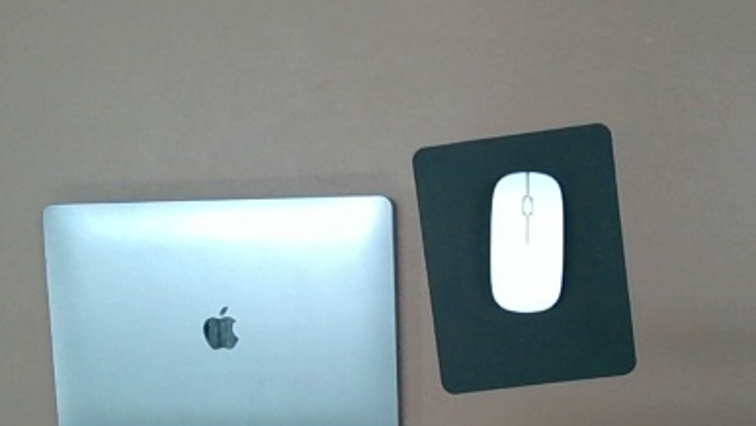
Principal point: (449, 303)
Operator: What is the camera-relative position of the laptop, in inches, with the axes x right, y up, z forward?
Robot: (-7.9, -0.7, 25.4)
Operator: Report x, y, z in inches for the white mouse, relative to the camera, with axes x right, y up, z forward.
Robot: (2.5, 3.0, 24.0)
